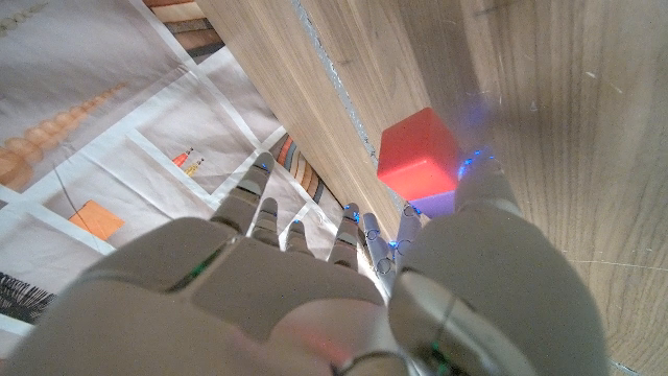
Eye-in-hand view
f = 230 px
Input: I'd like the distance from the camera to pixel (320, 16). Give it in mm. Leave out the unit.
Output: 253
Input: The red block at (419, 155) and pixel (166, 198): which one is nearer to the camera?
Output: red block at (419, 155)
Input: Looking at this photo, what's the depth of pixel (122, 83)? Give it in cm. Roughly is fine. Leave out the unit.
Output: 37
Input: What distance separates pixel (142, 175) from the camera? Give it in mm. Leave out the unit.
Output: 408
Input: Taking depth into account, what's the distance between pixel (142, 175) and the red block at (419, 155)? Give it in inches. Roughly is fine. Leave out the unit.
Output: 19
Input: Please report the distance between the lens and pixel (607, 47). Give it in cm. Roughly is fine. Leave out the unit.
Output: 14
